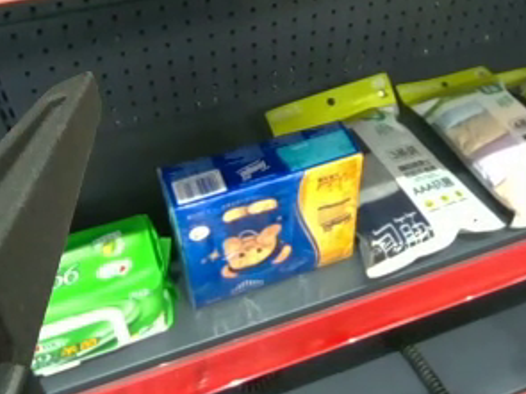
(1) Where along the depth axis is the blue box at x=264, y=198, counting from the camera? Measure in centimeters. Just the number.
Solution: 46.5
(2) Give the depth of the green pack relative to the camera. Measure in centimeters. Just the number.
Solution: 44.2
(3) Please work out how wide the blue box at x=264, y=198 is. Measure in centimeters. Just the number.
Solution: 15.9
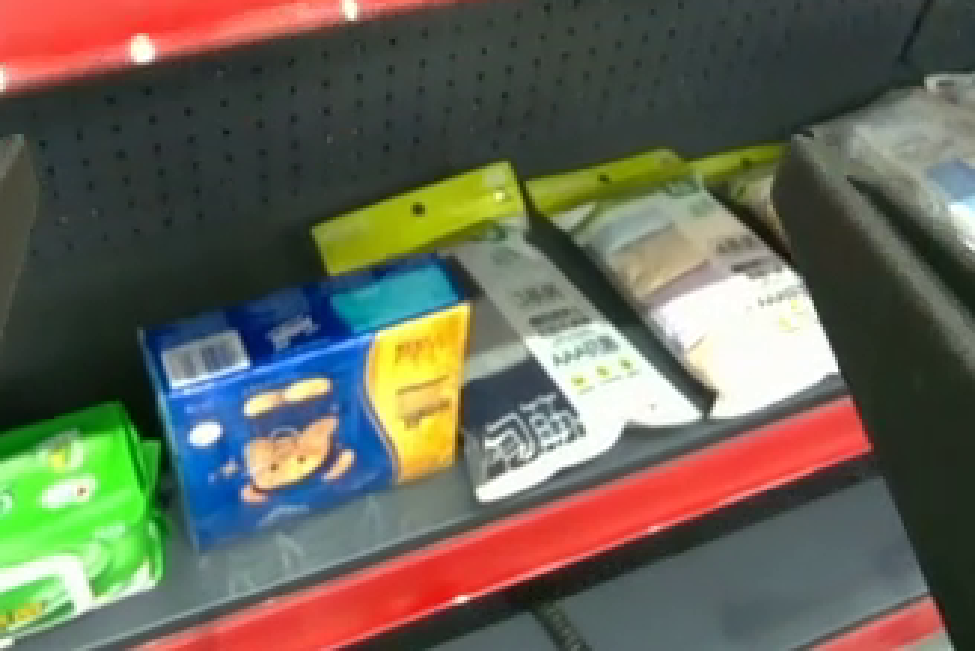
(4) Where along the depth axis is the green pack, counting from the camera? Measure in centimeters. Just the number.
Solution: 46.0
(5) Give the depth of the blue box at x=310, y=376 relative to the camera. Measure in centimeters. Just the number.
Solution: 47.9
